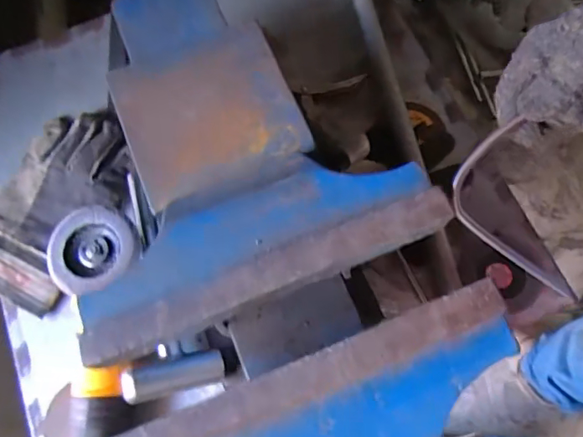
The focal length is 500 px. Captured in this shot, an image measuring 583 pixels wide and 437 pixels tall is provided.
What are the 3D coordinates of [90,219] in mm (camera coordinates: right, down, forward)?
(-205, 1, 510)

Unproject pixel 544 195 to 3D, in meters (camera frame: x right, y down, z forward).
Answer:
(0.572, -0.052, 1.135)

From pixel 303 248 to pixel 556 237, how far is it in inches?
38.84

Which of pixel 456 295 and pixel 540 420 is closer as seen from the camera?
pixel 456 295

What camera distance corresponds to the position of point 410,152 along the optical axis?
0.610m

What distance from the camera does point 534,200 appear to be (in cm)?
113.3

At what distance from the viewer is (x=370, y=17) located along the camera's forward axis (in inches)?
25.65

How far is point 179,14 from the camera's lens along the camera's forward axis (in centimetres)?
50.2

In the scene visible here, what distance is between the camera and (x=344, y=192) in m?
0.345

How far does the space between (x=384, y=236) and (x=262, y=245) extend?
0.268ft

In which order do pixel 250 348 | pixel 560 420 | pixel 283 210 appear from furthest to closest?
pixel 560 420
pixel 250 348
pixel 283 210

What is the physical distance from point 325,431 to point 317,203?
14.6cm

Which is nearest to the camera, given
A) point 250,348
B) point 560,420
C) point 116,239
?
point 250,348

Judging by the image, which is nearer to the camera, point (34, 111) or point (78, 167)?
point (78, 167)

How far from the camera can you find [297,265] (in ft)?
1.054

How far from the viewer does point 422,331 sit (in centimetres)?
30.7

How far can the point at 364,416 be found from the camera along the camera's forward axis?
308mm

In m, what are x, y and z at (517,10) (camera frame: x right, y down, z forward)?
(0.596, -0.550, 1.323)

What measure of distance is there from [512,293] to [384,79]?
0.993 ft

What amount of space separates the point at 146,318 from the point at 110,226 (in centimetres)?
21.6

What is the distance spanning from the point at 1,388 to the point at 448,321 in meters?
0.798

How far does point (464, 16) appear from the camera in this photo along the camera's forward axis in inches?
51.34

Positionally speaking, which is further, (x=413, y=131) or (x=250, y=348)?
(x=413, y=131)
